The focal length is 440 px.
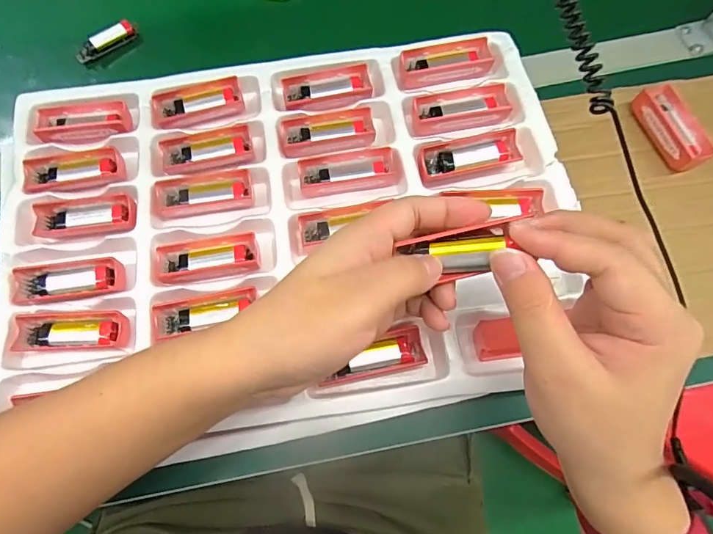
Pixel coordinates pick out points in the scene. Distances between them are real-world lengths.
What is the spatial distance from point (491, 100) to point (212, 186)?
0.250 m

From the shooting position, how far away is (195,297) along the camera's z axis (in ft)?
1.083

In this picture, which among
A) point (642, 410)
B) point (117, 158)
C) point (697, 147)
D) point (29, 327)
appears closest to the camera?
point (642, 410)

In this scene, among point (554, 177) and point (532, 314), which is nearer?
point (532, 314)

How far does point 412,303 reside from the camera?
0.878 feet

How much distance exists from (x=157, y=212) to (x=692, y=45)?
553mm

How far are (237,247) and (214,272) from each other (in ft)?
0.088

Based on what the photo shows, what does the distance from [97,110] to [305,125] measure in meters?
0.193

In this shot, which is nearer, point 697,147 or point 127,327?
point 127,327

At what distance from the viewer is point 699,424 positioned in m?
0.654

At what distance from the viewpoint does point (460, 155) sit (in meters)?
0.376

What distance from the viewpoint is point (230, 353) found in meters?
0.209

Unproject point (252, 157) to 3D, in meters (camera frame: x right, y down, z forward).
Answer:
(-0.094, -0.099, 0.390)

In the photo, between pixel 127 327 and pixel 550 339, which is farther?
pixel 127 327

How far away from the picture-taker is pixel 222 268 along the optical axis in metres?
0.339

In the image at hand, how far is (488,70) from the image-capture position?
1.351 ft

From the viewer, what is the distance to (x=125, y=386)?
0.212 metres

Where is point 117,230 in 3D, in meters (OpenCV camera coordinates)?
(-0.196, -0.030, 0.347)

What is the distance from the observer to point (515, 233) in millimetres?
227

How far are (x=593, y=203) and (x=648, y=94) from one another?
0.377 feet

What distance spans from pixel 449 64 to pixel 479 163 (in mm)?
109

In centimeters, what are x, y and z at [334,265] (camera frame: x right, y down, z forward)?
(-1.1, -0.1, 21.1)

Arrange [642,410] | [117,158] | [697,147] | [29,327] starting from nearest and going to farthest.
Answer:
1. [642,410]
2. [29,327]
3. [117,158]
4. [697,147]
